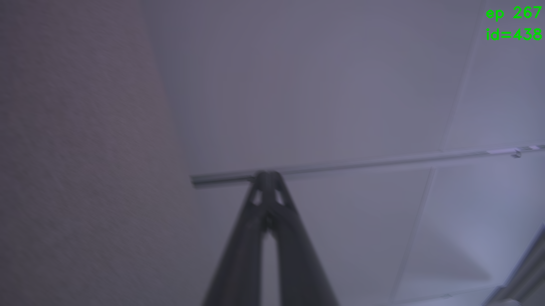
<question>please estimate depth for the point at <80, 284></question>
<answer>15.7 centimetres.</answer>
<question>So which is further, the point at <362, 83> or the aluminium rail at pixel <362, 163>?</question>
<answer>The aluminium rail at pixel <362, 163>.</answer>
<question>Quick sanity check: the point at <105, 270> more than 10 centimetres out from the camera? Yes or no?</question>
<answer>Yes.</answer>
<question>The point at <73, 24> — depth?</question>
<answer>17.9 centimetres.</answer>
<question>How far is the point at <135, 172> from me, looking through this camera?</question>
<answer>25.0 centimetres.</answer>
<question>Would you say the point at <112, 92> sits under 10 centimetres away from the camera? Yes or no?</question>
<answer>No.</answer>
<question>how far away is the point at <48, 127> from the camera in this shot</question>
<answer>14.6 centimetres.</answer>
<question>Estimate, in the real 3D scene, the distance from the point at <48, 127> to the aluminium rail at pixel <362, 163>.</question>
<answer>89.2 centimetres.</answer>
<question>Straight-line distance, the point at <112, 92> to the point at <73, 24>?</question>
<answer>6.8 centimetres.</answer>
